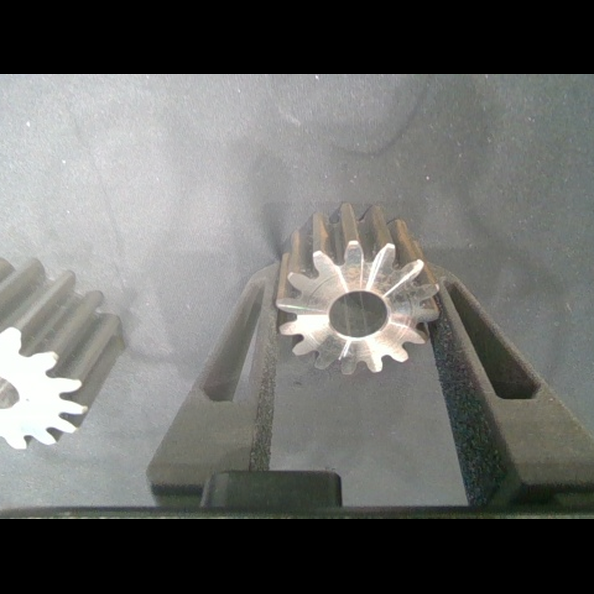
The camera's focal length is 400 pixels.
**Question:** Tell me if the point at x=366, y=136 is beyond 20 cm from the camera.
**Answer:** No.

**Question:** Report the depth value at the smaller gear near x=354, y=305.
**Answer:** About 10.7 cm.

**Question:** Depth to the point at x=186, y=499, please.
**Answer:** About 6.6 cm.

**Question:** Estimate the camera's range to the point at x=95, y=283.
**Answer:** About 12.0 cm.

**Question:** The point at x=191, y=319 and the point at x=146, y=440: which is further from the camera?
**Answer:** The point at x=146, y=440.

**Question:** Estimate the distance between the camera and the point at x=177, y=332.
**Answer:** About 13.1 cm.

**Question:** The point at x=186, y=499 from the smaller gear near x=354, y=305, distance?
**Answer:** About 6.1 cm.

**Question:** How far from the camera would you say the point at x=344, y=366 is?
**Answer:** About 11.2 cm.

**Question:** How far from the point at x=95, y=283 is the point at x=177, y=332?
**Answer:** About 2.8 cm.

